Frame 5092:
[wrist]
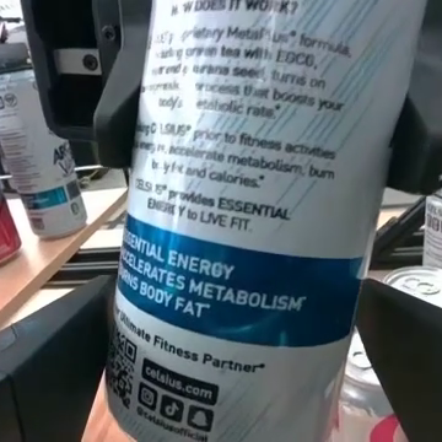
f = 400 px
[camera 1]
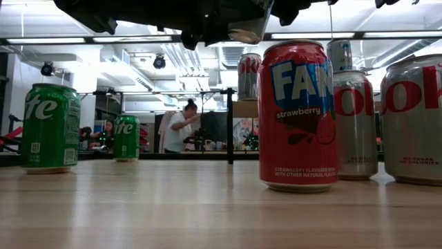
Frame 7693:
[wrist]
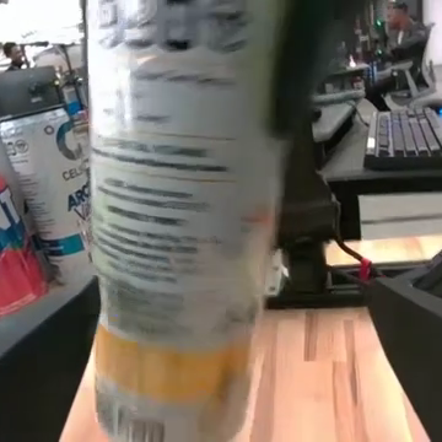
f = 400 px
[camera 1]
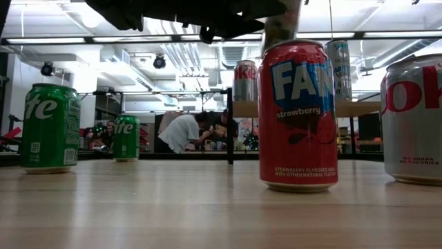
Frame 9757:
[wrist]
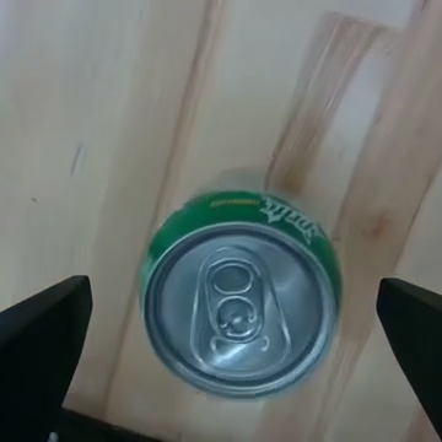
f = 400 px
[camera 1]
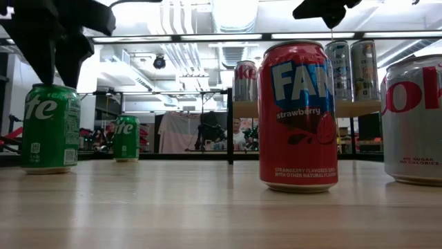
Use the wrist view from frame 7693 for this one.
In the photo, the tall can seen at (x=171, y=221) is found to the left of the gripper.
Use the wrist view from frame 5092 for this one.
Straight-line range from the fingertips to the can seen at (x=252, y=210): 48 millimeters.
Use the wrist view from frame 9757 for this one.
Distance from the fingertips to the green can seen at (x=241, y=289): 2 millimeters.
